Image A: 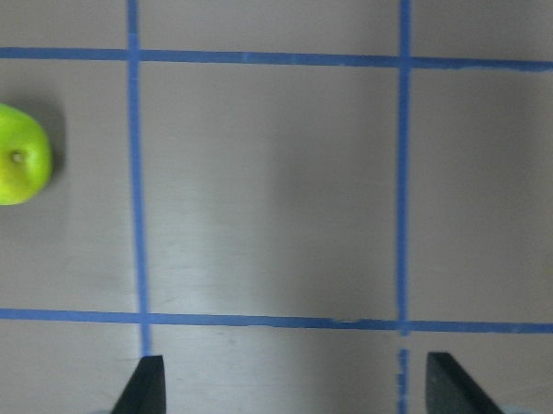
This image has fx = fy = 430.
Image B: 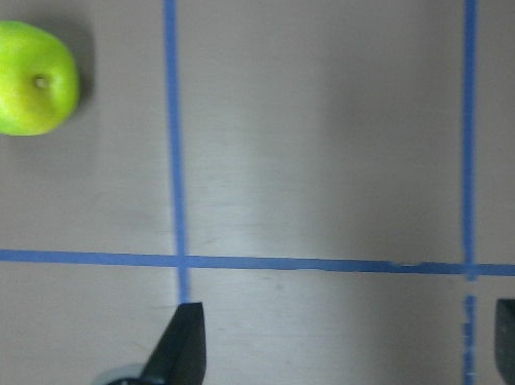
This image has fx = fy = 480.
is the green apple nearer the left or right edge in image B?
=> left
